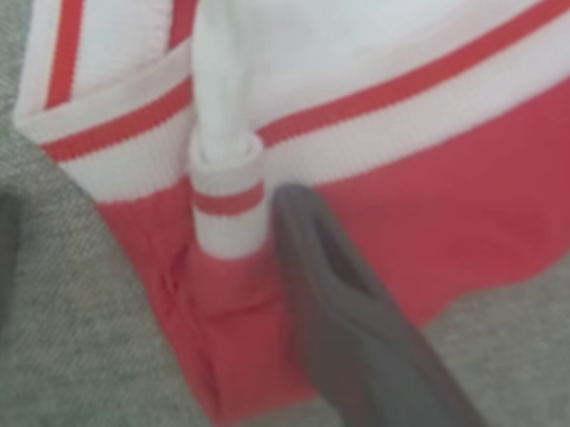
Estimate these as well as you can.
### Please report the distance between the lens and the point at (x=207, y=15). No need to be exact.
4 inches

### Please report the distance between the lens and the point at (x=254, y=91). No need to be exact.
4 inches

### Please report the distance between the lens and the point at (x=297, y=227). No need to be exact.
4 inches

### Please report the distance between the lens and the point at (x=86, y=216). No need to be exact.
4 inches

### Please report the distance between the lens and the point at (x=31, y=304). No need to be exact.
4 inches

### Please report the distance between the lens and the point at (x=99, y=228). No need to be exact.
4 inches

